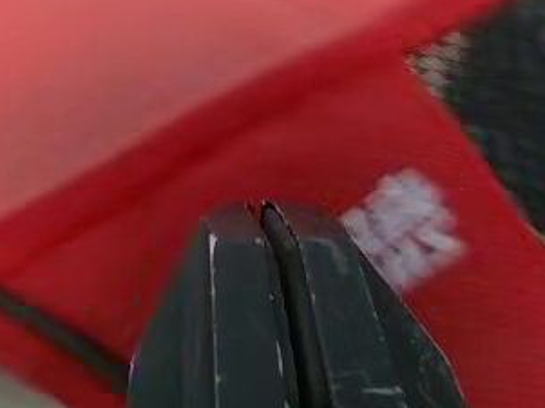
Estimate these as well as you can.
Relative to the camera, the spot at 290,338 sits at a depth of 6.9 cm.
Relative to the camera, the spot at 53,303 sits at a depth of 10.4 cm.
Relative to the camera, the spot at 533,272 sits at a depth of 11.1 cm.
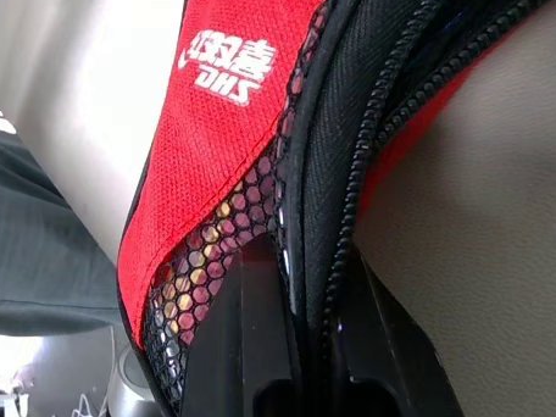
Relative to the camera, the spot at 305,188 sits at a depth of 7.1 cm.
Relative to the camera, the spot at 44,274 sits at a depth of 62.2 cm.
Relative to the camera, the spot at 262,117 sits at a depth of 10.2 cm.
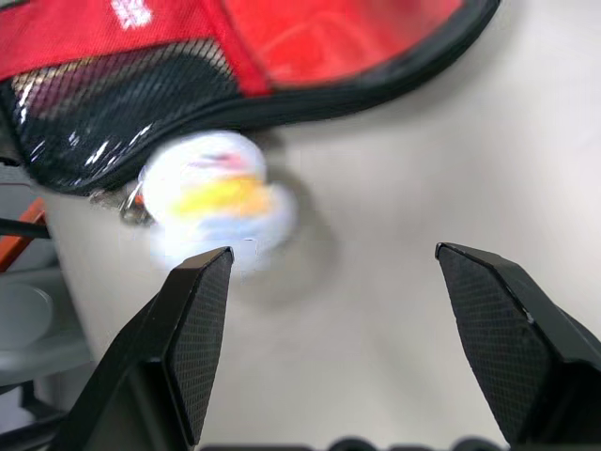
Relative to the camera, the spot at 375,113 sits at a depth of 18.4 cm.
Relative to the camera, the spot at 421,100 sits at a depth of 18.5 cm.
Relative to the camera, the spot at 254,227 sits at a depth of 15.2 cm.
